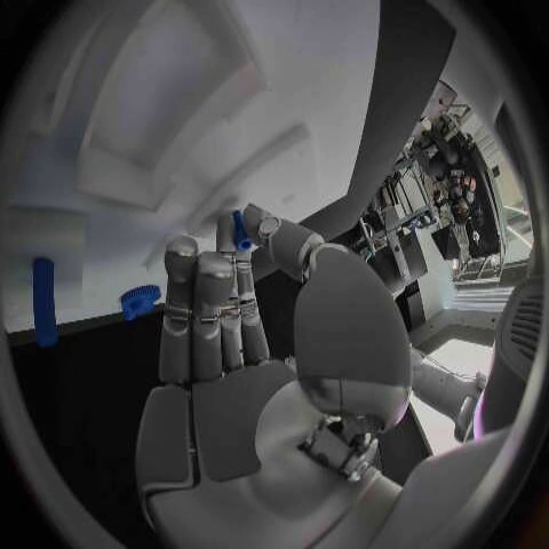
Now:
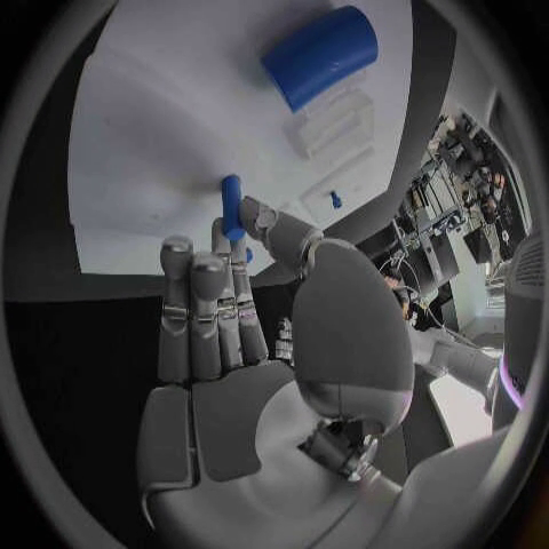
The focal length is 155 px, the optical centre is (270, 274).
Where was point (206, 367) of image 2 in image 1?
on the gripper
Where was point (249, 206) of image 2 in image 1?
moved
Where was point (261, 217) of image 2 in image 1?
moved
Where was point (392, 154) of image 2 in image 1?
[352, 143]
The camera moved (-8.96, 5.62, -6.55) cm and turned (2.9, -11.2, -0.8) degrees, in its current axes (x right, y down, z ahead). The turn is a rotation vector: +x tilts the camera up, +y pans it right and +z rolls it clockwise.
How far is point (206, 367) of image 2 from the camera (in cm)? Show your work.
In image 1: it moves with the camera, so can't triangulate
Depth ≈ 7.5 cm
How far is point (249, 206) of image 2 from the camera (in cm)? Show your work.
In image 1: it moved, so can't triangulate
Depth ≈ 10.1 cm
